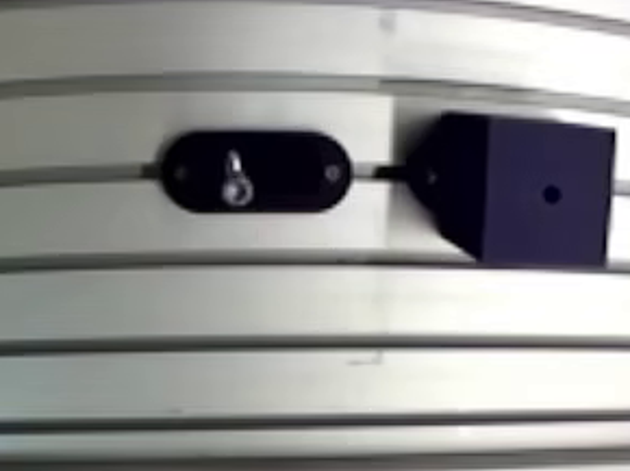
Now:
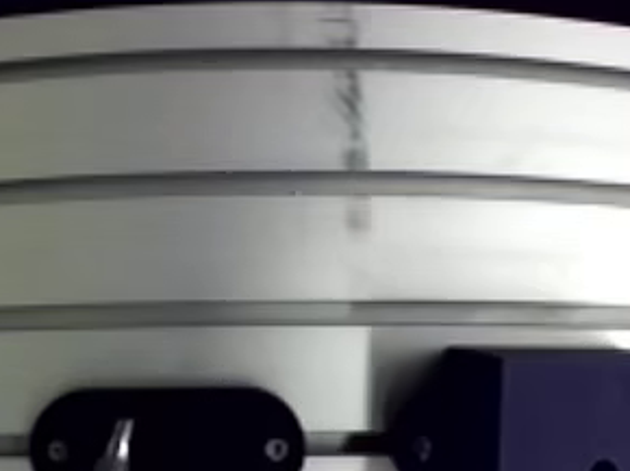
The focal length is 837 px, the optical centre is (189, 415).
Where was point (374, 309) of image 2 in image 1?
[395, 84]
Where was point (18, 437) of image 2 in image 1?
[149, 165]
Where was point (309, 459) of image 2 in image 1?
[354, 180]
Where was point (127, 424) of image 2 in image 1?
[234, 153]
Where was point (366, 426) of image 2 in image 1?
[391, 160]
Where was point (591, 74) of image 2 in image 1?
out of view
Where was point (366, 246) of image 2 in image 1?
[392, 41]
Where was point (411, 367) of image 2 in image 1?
[420, 124]
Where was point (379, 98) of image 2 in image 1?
out of view
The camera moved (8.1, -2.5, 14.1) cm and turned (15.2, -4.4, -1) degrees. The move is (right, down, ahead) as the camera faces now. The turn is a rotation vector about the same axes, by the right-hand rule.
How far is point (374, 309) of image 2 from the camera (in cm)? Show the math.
In image 1: (395, 84)
Lens distortion: too large to triangulate
Depth by eye ~ 31.6 cm
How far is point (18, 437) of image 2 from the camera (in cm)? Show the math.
In image 1: (149, 165)
Lens distortion: too large to triangulate
Depth by eye ~ 33.0 cm
